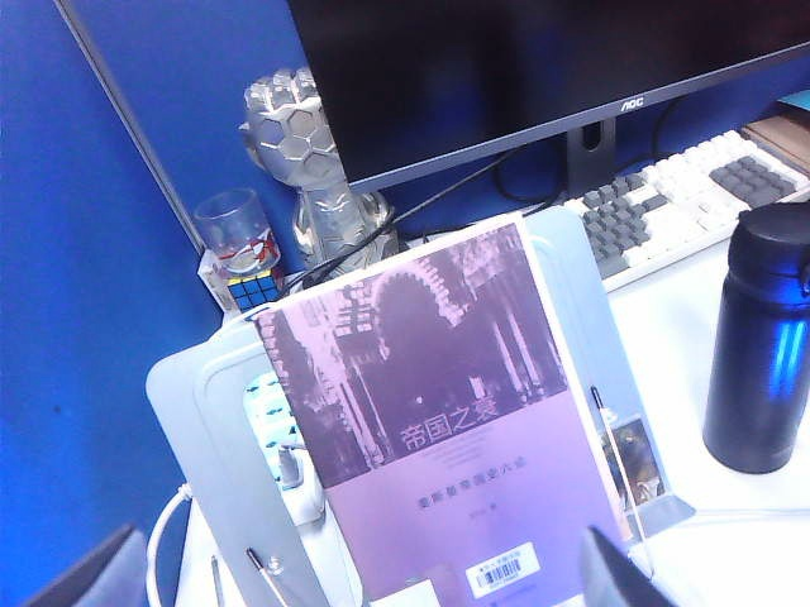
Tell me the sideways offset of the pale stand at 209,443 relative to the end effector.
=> Lining my fingers up with the pale stand at 209,443 takes a sideways move of 10.9 centimetres to the left.
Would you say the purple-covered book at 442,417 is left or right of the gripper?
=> With respect to the fingers, the purple-covered book at 442,417 is located on the right.
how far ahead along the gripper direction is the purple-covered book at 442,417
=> Ignoring sideways offset, the purple-covered book at 442,417 is ahead of the fingertips along the gripper's pointing direction by 17.9 centimetres.
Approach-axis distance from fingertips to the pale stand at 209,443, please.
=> The forward offset of the pale stand at 209,443 from the gripper's fingertips along the gripper's pointing direction is 18.2 centimetres.
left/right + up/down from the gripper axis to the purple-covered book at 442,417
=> In gripper coordinates, pointing the fingers straight at the purple-covered book at 442,417 calls for a shift of 2.2 centimetres to the right and 12.6 centimetres down.
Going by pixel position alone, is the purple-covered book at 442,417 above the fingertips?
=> Yes.
